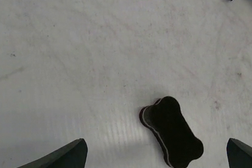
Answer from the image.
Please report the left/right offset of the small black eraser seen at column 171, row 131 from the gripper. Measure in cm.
Right 1.4 cm.
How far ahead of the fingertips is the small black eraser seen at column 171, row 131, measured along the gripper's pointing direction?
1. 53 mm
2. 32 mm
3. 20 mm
1.
